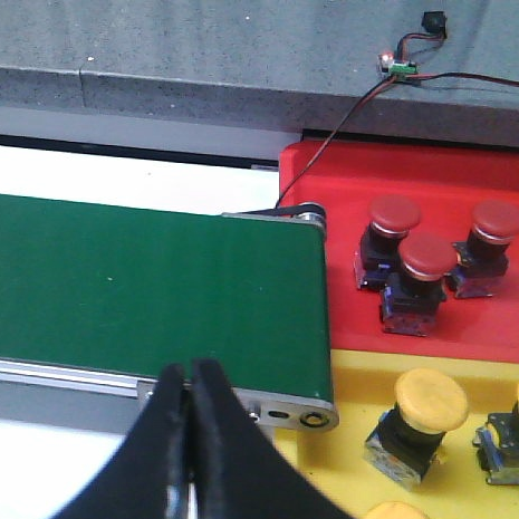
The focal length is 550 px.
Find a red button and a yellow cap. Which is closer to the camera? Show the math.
Red button: at (428, 256), depth ≈ 37.6 cm
Yellow cap: at (432, 402), depth ≈ 29.3 cm
Compare the depths: 29.3 < 37.6
Closer to the camera: yellow cap
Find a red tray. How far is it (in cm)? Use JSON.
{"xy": [499, 328], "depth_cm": 42.6}
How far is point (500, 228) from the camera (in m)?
0.399
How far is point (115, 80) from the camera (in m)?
0.523
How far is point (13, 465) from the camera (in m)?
0.347
